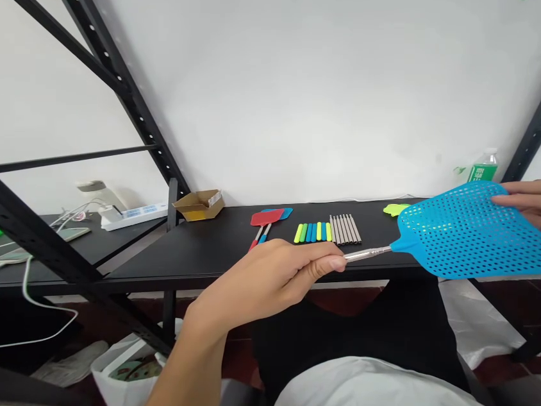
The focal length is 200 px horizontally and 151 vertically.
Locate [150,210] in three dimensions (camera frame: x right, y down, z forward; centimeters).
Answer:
(-37.9, 3.5, 82.2)

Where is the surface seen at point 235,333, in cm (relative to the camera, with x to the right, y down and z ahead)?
(-9.2, 50.4, 64.7)

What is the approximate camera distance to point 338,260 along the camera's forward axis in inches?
6.84

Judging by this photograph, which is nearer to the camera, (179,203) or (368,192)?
(368,192)

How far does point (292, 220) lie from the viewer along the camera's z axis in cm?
62.3

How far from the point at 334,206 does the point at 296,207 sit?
0.14 m

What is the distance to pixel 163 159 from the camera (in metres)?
0.77

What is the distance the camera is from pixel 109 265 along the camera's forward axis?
586mm

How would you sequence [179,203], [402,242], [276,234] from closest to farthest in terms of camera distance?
[402,242], [276,234], [179,203]

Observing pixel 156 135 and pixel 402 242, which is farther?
pixel 156 135

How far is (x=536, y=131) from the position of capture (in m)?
0.42

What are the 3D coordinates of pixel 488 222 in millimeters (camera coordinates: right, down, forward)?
(181, 22, 129)

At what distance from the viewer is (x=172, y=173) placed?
79.8 cm

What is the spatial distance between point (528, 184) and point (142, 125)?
0.85 meters

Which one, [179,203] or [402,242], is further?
[179,203]

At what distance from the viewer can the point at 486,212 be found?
0.13 m

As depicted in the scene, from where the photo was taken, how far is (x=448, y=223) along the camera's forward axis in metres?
0.14

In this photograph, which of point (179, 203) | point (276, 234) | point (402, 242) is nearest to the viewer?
point (402, 242)

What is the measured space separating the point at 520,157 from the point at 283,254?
34.97 inches

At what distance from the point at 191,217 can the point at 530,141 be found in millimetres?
1112

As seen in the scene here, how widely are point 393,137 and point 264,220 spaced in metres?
0.53

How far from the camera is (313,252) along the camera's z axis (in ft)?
0.59

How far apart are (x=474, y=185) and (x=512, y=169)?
0.74 metres
